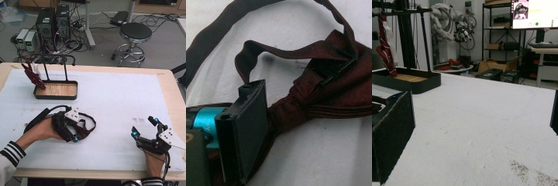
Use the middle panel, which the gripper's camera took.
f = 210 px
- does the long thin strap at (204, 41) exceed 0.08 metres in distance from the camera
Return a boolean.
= true
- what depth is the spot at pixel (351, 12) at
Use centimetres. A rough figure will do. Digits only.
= 13
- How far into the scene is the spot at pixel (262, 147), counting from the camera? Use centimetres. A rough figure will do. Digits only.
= 12
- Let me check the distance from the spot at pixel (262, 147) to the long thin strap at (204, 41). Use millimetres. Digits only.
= 77
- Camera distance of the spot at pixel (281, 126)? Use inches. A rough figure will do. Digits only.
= 4
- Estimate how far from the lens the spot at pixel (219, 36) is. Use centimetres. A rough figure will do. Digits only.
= 14
